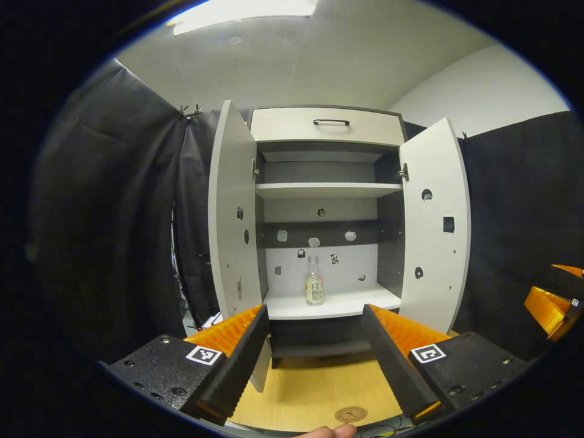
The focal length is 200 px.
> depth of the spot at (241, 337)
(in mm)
It's about 96 mm away.
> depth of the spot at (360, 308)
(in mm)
It's about 543 mm away.
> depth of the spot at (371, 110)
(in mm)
It's about 523 mm away.
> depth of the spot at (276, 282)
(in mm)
It's about 788 mm away.
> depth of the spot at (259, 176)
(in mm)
It's about 620 mm away.
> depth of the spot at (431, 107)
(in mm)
It's about 1336 mm away.
